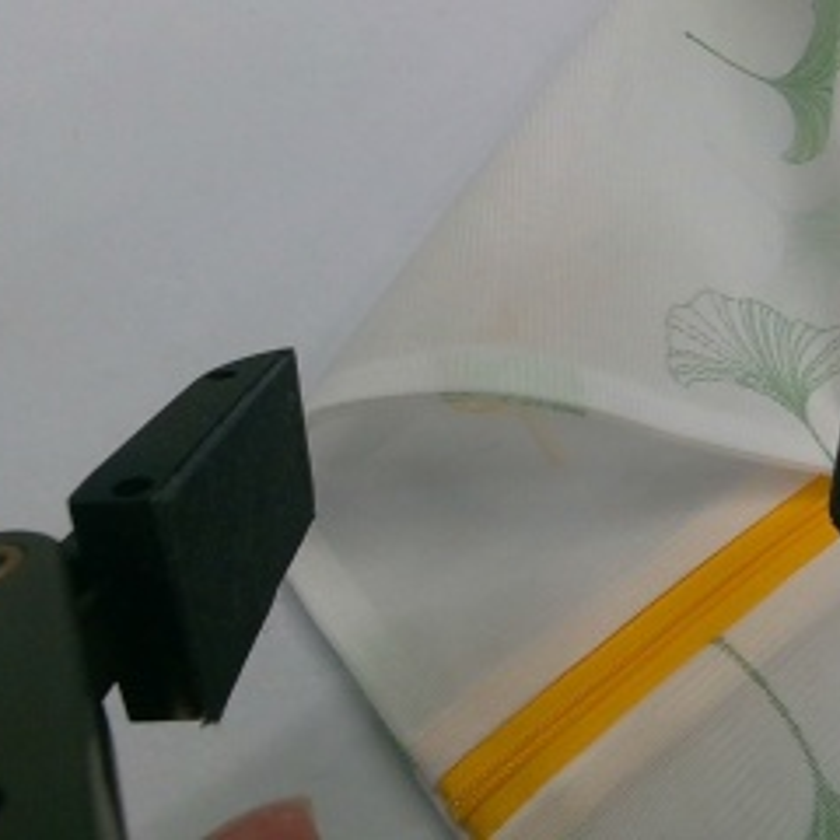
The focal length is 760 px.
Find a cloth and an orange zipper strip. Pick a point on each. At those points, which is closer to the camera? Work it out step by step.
Cloth: at (803, 183), depth: about 20.9 cm
Orange zipper strip: at (544, 736), depth: about 13.2 cm
Compare the depths: 13.2 < 20.9
Closer: orange zipper strip
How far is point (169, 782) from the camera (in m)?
0.133
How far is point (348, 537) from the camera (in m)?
0.157
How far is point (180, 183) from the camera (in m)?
0.206
